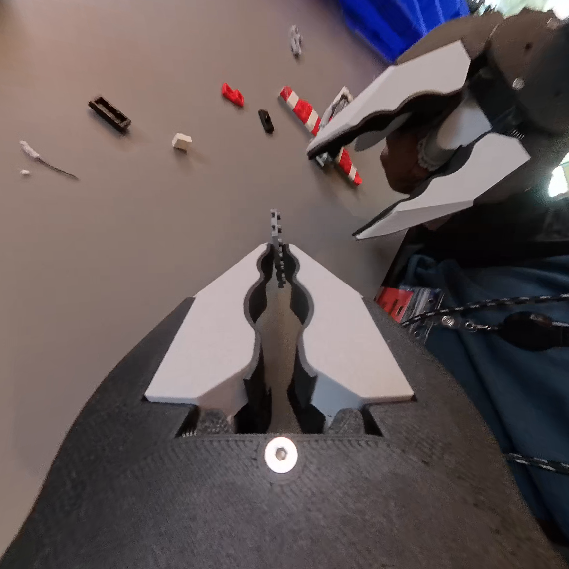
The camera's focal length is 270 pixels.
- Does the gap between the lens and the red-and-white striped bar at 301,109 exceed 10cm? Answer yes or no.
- yes
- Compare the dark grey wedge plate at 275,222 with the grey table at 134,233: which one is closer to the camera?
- the grey table
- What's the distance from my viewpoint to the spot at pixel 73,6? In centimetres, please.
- 12.4cm
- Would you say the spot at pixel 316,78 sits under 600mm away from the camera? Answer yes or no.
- yes
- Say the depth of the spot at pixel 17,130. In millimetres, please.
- 102mm
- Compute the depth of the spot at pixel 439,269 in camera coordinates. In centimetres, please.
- 29.9cm
